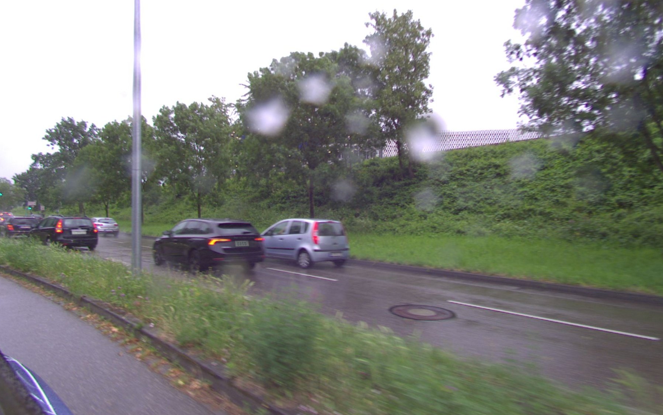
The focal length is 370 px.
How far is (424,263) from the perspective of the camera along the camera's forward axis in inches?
435

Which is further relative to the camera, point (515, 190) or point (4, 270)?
point (515, 190)

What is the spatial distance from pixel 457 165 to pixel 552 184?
7227 mm

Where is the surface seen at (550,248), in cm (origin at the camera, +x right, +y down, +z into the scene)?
(796, 142, 1335)

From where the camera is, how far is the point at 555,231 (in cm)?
1531

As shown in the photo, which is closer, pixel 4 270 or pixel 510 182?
pixel 4 270

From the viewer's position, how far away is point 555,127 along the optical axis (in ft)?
31.8

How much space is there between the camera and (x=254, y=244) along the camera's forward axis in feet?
28.0

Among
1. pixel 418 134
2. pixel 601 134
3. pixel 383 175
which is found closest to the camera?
pixel 601 134

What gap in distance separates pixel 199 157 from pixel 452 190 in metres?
20.6

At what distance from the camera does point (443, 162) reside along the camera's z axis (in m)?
26.3

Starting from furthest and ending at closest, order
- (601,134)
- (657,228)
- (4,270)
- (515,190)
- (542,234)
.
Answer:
(515,190) > (542,234) > (657,228) > (601,134) > (4,270)

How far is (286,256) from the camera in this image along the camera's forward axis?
359 inches

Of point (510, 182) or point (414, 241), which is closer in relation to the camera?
point (414, 241)

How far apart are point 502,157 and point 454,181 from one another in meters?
3.46

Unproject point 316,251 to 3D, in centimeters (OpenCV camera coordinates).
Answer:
(-43, 122, 1065)

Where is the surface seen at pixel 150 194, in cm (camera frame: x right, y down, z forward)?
(-1891, -135, 3833)

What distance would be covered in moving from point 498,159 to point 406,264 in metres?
15.2

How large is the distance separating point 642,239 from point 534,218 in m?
5.23

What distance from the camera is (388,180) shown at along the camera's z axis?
2809 centimetres

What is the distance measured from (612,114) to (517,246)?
5408 mm

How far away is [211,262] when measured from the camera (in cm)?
895

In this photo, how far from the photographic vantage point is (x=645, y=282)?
769cm
